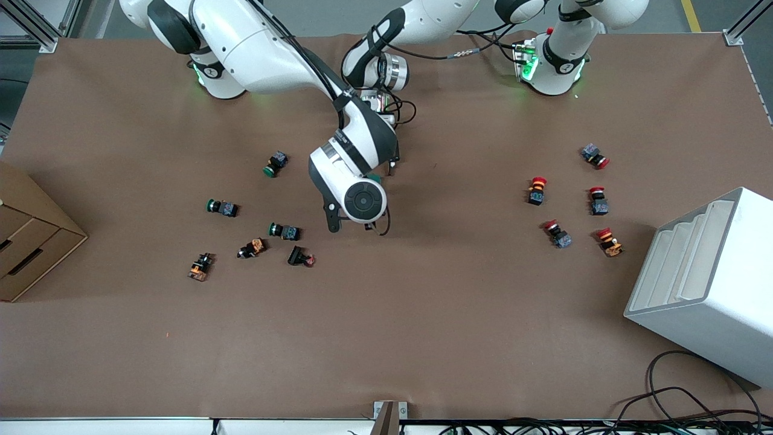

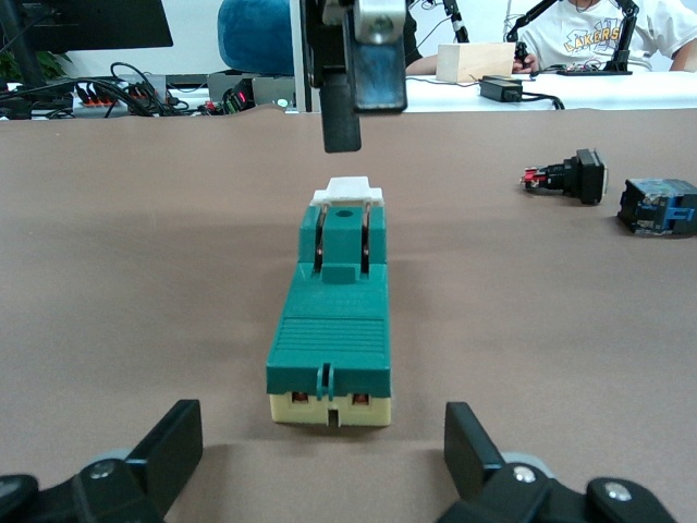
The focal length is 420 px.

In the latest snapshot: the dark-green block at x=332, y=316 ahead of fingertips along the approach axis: 5 millimetres
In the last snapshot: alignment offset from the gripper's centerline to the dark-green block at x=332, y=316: right by 3 millimetres, up by 42 millimetres
